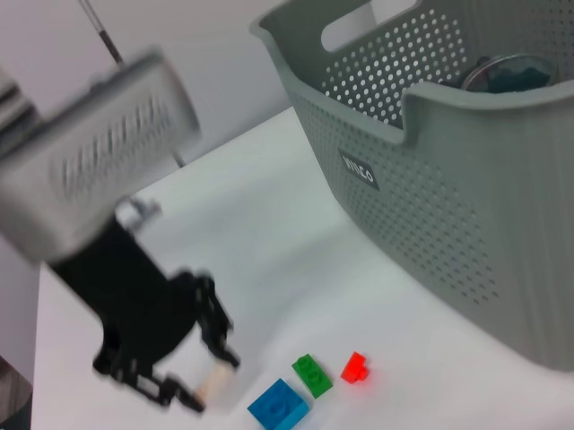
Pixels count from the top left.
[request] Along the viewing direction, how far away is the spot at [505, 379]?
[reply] 13.3 inches.
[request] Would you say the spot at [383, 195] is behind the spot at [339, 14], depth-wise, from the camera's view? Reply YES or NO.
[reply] NO
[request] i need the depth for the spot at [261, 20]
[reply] The spot at [261, 20] sits about 19.0 inches away.
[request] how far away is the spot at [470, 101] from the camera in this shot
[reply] The depth is 8.7 inches.
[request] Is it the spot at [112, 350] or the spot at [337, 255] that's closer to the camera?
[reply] That's the spot at [112, 350].
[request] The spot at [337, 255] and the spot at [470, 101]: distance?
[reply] The distance is about 11.3 inches.
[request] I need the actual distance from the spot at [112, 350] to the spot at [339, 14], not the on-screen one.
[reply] About 14.3 inches apart.
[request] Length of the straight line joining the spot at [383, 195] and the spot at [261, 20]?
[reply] Looks like 8.3 inches.
